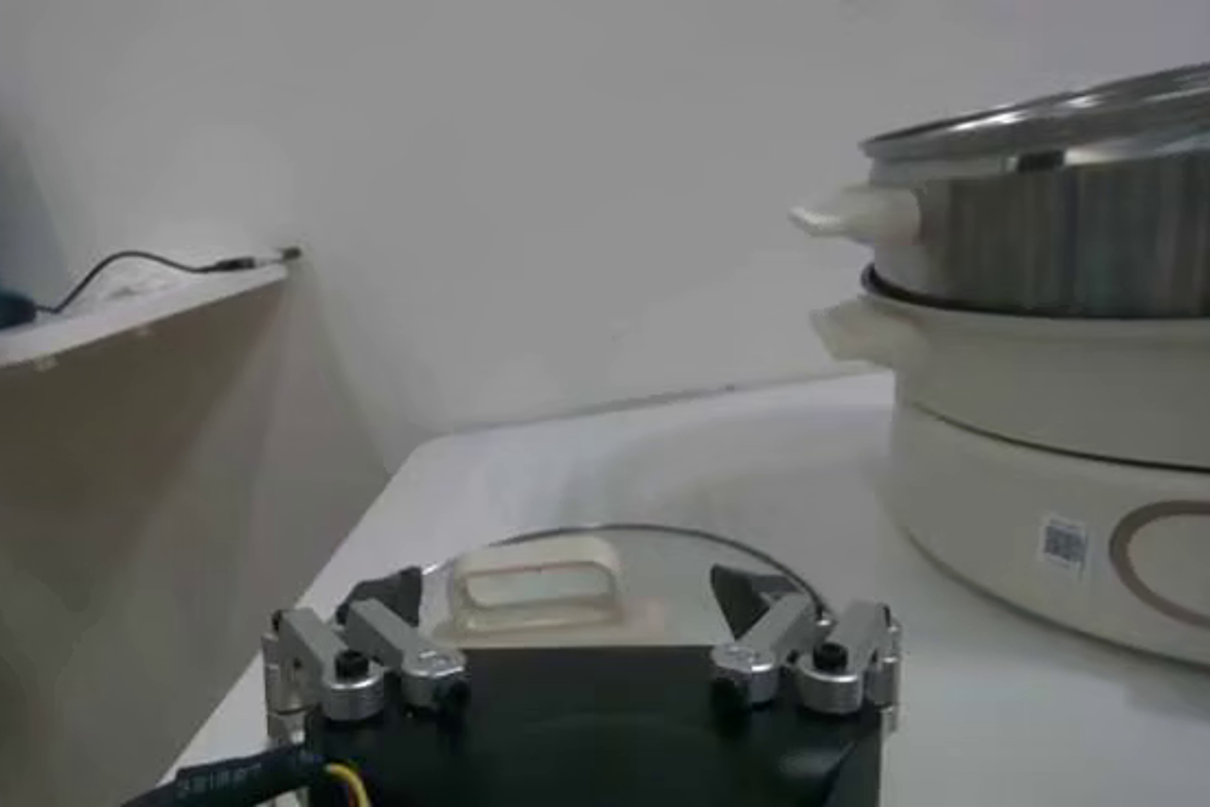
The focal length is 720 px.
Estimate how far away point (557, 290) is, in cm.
70.6
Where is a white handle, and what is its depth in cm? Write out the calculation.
Position in the image: (866, 213)
Edges: (790, 216), (919, 216)
Apparent size = 919 - 790 = 129 px
Actual size ~ 6.1 cm
Distance from the camera = focal length * actual size / apparent size = 720 * 6.1 / 129 = 34.0 cm
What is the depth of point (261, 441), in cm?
80.2
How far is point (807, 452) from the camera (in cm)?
54.7
